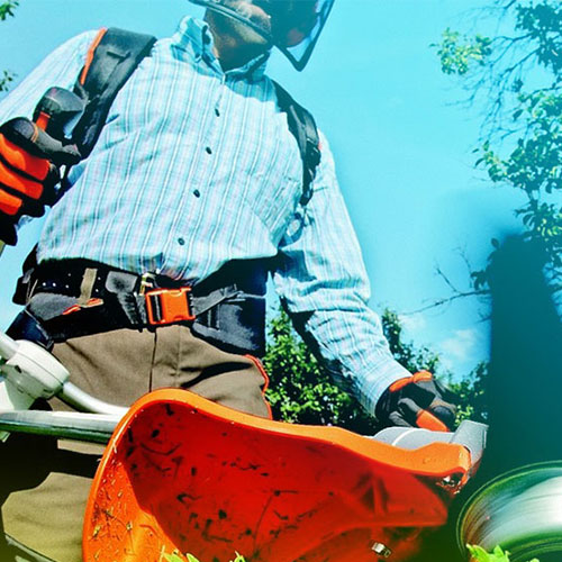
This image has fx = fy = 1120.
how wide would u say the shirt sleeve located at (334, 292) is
0.5 ft.

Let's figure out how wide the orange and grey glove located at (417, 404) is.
0.3 ft.

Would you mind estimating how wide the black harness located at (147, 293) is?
1.3 ft.

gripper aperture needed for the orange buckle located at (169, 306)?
0.2 ft.

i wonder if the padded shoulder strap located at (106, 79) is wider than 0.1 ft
Yes.

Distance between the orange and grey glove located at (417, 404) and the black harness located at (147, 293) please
1.8 ft.

